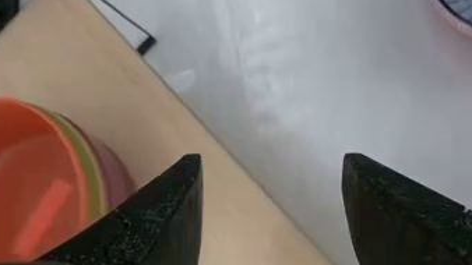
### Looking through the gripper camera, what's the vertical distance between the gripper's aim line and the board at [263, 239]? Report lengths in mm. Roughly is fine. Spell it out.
down by ninety-five millimetres

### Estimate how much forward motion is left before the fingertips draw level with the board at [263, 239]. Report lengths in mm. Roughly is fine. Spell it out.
ninety-nine millimetres

